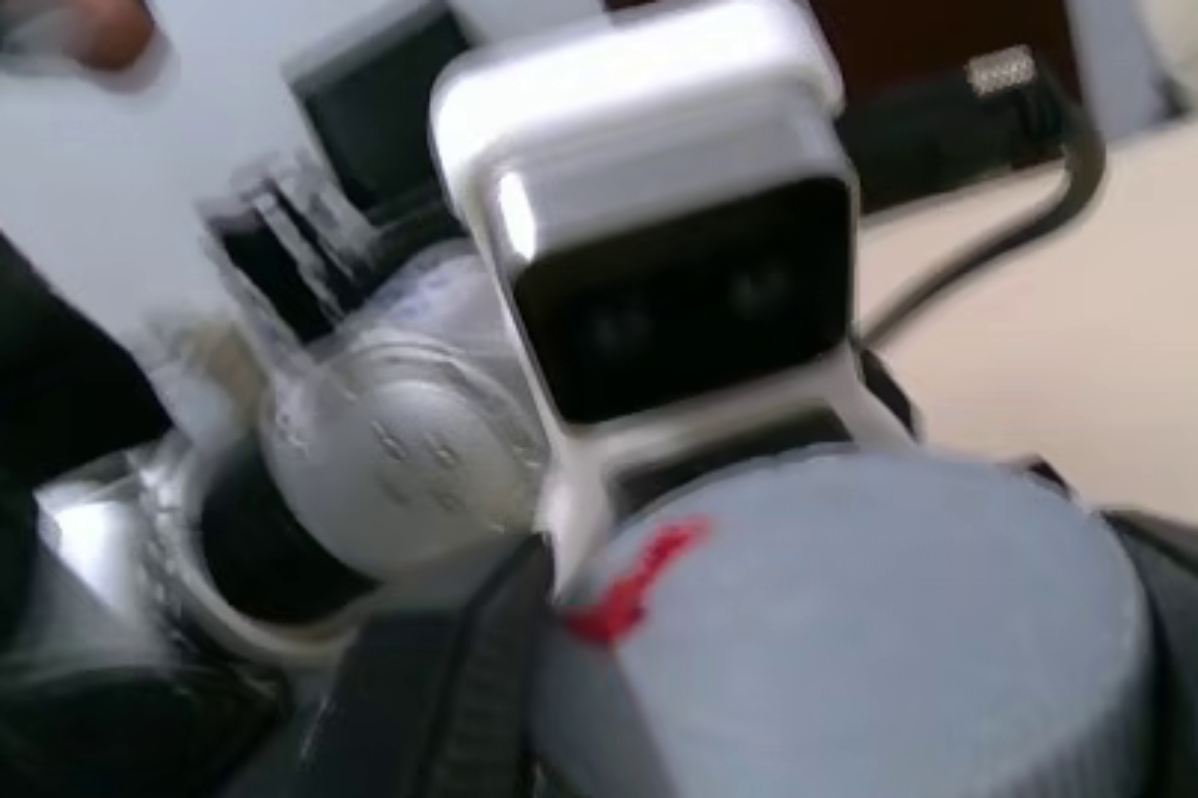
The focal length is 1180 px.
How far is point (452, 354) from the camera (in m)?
0.23
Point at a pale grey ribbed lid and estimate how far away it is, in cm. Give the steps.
Position in the image: (846, 686)
Edge pixels: (538, 698), (1149, 698)
Span in the image = 1149 - 538 = 611 px
Physical span ~ 4.3 cm
Distance from the camera = focal length * physical span / span in the image = 1180 * 4.3 / 611 = 8.3 cm
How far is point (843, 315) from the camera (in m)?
0.15
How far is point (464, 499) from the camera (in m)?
0.24
